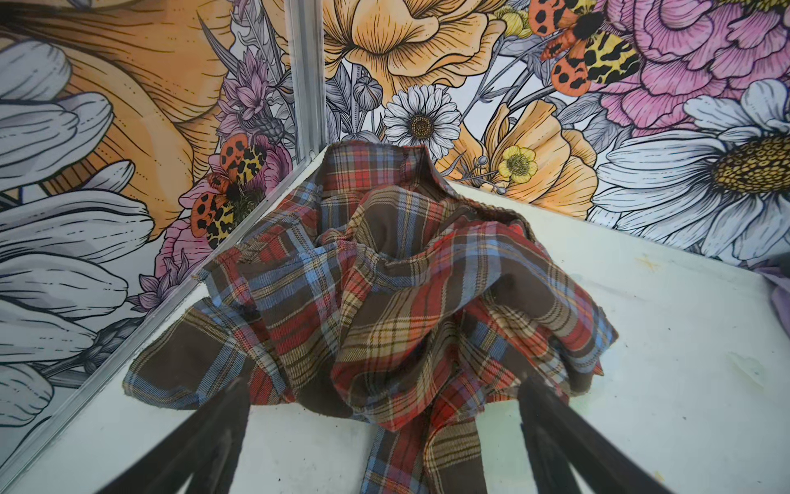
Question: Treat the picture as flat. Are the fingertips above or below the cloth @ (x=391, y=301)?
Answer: Below.

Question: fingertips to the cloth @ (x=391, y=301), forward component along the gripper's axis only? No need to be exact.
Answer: 8 cm.

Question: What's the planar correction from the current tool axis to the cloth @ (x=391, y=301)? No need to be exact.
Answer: Right by 1 cm; down by 3 cm.

